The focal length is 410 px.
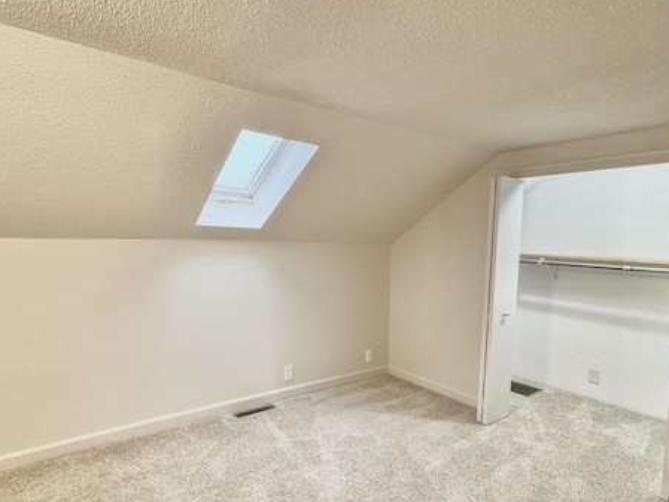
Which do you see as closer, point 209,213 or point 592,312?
point 209,213

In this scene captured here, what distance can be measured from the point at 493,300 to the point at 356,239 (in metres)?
1.22

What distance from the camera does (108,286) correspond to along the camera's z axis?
2.44m

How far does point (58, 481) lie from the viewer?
2029 mm

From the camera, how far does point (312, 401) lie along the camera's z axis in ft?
10.3

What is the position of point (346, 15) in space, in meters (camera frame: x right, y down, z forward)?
(0.03, -0.68, 1.21)

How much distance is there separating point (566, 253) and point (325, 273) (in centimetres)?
202

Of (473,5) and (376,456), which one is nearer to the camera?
(473,5)

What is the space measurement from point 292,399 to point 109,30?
268cm

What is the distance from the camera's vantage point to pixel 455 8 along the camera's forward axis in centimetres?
116

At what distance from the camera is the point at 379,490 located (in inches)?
80.0

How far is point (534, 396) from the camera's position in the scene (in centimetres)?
331

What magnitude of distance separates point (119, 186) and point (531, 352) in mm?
3473

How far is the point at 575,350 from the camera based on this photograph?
11.0 ft

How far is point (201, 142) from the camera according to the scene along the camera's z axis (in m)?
1.96

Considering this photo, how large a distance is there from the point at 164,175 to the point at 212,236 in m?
0.75

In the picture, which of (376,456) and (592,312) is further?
(592,312)

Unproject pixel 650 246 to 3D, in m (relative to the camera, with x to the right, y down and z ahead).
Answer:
(2.29, -0.02, 3.03)

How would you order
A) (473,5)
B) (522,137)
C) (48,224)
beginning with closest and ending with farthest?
(473,5), (48,224), (522,137)

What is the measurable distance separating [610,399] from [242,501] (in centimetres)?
287

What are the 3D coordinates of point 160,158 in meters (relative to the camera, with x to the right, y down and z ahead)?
(-0.86, -0.45, 1.98)

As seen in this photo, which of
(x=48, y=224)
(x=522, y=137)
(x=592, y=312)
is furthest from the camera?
(x=592, y=312)

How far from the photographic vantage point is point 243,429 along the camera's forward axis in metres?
2.64
